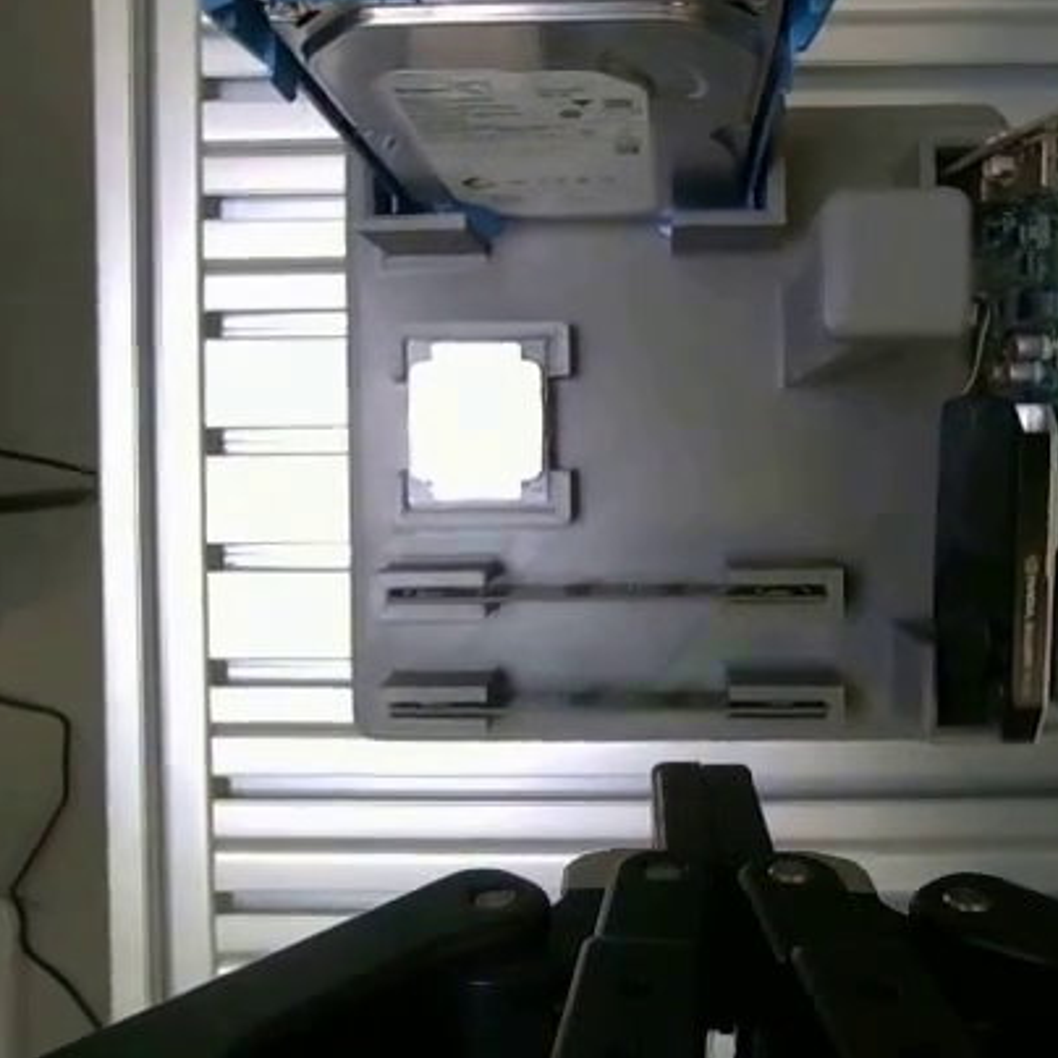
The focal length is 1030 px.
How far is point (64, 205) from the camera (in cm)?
117.6
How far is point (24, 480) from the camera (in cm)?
119.3
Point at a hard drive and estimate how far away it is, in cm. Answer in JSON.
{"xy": [517, 66], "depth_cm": 21.5}
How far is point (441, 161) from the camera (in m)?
0.27
